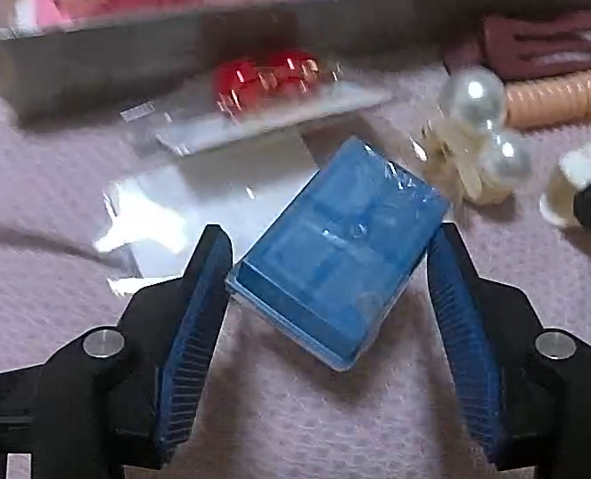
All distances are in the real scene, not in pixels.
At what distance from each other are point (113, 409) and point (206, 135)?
9.9 centimetres

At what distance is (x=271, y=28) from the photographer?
0.547ft

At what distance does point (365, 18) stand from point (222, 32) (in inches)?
2.05

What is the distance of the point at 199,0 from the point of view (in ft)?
0.629

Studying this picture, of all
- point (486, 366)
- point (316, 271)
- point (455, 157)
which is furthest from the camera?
point (455, 157)

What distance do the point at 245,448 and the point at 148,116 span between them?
10.8 centimetres

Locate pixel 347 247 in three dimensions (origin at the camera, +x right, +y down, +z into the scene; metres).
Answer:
(0.010, 0.002, 0.111)

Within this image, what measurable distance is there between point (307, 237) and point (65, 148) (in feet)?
0.319

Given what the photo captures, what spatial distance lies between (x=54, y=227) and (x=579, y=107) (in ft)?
0.661

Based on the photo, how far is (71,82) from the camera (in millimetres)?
157

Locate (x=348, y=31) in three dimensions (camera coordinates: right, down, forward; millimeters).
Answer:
(19, -72, 182)

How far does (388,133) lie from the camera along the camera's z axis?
0.189 meters

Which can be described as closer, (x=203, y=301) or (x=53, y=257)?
(x=203, y=301)

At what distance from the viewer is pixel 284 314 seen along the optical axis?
0.349ft

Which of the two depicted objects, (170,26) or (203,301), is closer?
(203,301)

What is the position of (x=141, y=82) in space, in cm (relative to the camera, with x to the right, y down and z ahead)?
(-5.1, -4.9, 16.9)

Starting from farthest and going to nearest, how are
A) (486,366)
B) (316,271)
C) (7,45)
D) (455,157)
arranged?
(455,157) > (7,45) > (316,271) > (486,366)

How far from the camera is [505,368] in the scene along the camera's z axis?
7.9 cm

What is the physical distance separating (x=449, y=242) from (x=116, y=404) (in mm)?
72

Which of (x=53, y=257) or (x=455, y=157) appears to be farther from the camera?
(x=455, y=157)

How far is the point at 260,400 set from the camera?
0.148m

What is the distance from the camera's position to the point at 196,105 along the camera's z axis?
17.4 cm

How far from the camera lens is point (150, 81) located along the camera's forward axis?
170 mm
